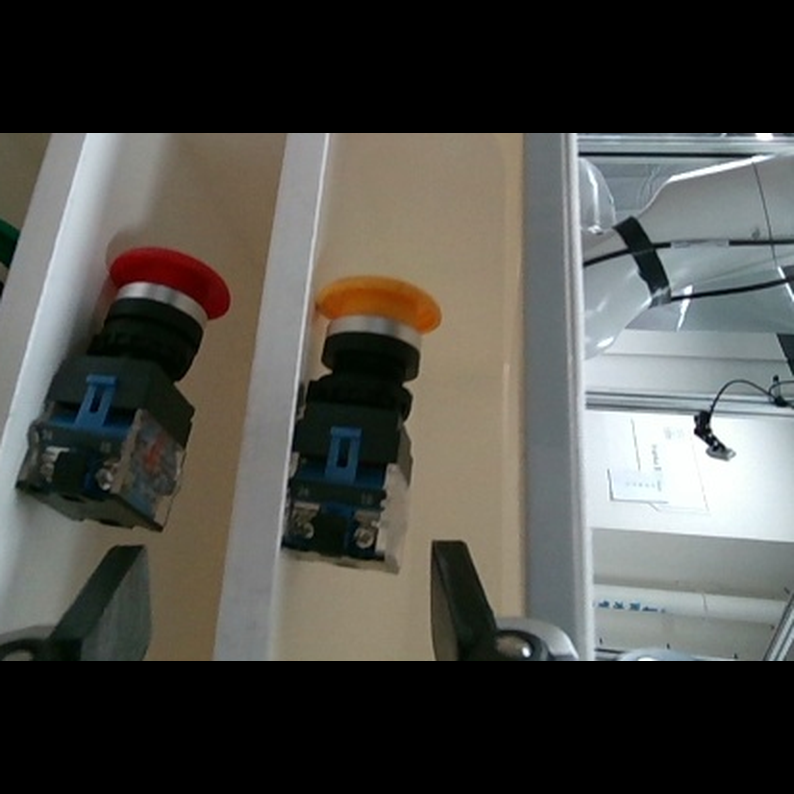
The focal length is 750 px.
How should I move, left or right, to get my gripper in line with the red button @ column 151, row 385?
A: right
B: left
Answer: B
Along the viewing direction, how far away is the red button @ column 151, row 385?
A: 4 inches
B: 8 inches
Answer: B
